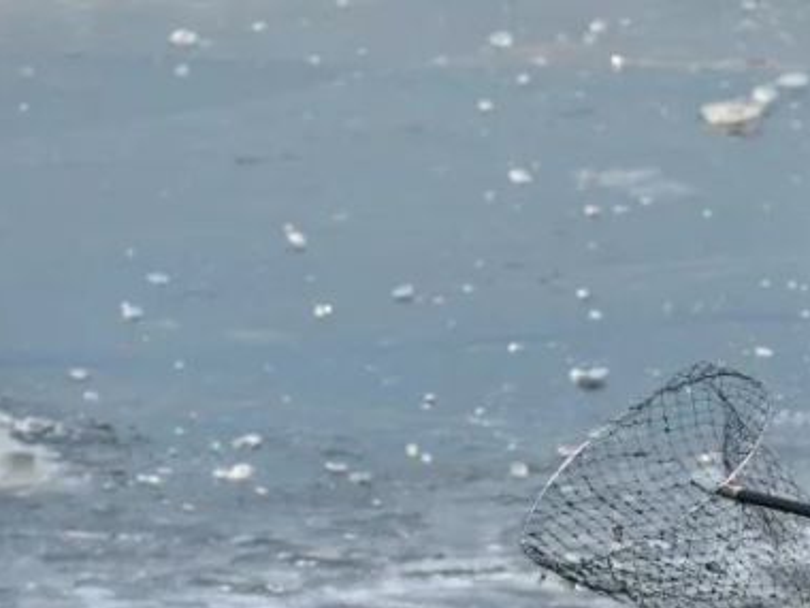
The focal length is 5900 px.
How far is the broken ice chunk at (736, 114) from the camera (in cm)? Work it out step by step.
Opposite edges: (699, 114), (771, 107)
True size ≈ 35.1 cm
Apparent size = sqrt((771 - 699)^2 + (114 - 107)^2) = 72 px
Distance = focal length * true size / apparent size = 5900 * 35.1 / 72 = 2876.2 cm
